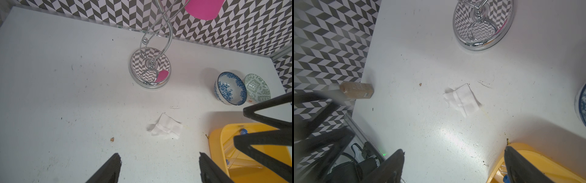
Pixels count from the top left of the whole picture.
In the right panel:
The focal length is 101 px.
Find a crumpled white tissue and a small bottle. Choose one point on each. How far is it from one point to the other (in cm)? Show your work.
Crumpled white tissue: at (462, 99), depth ≈ 27.6 cm
Small bottle: at (357, 90), depth ≈ 39.6 cm
Offset in the image plane ≈ 39.6 cm
Depth offset = 39.6 - 27.6 = 12.0 cm
Total distance = √(offset in the image plane² + depth offset²) = √(39.6² + 12.0²) = 41.4 cm
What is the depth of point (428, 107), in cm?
32.1
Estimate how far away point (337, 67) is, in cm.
44.9
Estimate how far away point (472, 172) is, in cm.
26.3
